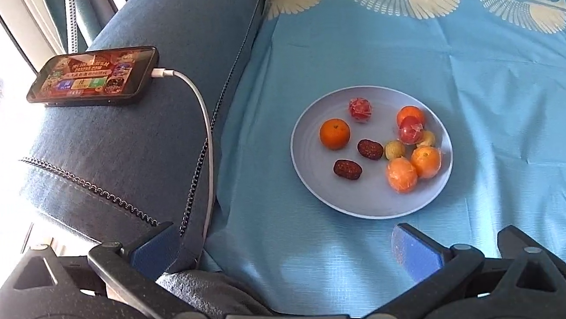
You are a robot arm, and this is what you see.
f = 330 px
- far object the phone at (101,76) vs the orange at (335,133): orange
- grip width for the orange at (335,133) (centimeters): 3.7
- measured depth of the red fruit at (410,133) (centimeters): 36.9
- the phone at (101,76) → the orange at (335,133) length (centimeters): 27.6
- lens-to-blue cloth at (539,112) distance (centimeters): 39.9
